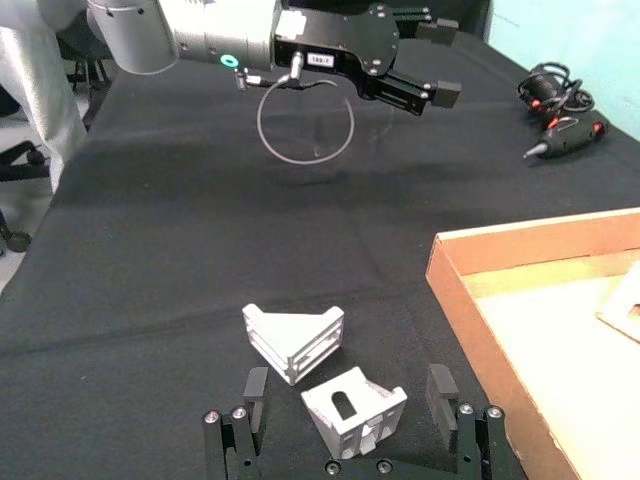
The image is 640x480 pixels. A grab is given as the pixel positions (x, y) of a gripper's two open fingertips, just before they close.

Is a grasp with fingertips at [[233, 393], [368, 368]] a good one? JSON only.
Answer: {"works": false, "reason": "slips"}

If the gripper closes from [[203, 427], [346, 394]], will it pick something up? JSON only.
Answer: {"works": false, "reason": "slips"}

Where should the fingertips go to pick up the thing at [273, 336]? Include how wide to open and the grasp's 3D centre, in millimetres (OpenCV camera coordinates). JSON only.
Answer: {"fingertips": [[227, 346], [363, 347]], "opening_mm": 79, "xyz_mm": [-14, 62, 227]}

